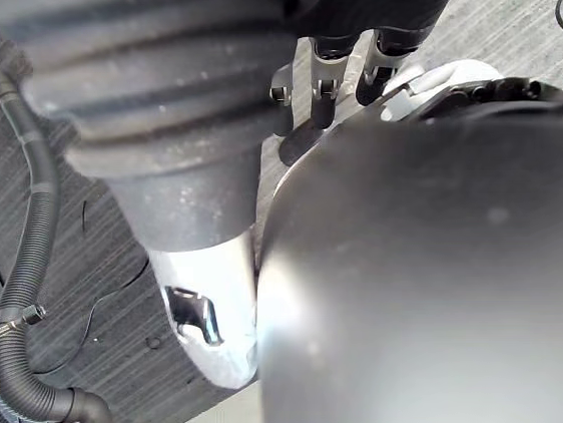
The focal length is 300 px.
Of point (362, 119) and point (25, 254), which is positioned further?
point (25, 254)

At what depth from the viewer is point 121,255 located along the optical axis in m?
0.70

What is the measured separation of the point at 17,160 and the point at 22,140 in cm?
6.5

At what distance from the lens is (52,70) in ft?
0.10

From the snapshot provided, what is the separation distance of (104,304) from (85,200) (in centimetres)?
26.5

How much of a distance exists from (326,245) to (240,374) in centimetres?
3.0

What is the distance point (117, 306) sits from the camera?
0.73 m

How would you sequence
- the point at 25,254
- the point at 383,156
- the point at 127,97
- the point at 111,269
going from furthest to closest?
the point at 111,269 > the point at 25,254 > the point at 383,156 > the point at 127,97

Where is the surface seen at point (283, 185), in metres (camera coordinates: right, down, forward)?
(0.000, -0.006, 0.072)

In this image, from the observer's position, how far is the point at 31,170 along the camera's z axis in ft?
2.06

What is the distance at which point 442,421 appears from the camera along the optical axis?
0.03 metres

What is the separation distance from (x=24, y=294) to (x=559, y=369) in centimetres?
69.9

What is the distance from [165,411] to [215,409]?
158 mm

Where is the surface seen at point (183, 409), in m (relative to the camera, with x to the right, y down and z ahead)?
(-0.268, 0.544, 0.807)

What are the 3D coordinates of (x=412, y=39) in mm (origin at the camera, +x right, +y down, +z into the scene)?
(46, -60, 108)

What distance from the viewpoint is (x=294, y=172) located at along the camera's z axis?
0.07 m

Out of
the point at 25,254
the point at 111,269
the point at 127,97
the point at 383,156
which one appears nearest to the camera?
the point at 127,97

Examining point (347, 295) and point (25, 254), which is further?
point (25, 254)

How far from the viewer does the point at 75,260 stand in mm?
708

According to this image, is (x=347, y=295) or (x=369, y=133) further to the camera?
(x=369, y=133)

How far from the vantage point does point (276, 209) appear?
6.7 cm

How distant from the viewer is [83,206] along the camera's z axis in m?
0.68

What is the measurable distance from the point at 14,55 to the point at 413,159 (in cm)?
87.0
